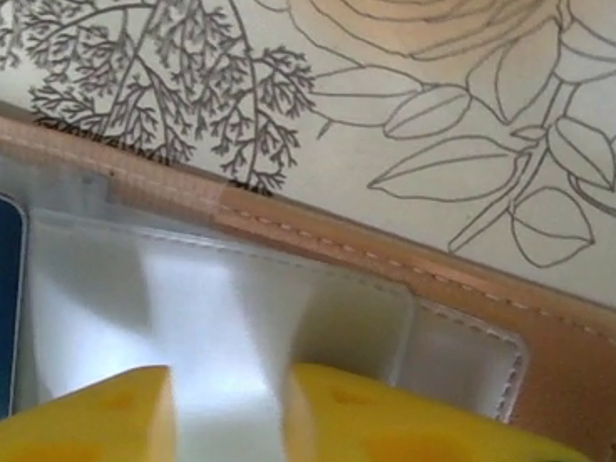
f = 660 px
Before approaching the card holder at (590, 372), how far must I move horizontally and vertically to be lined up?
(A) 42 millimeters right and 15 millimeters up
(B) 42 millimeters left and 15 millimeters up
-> (A)
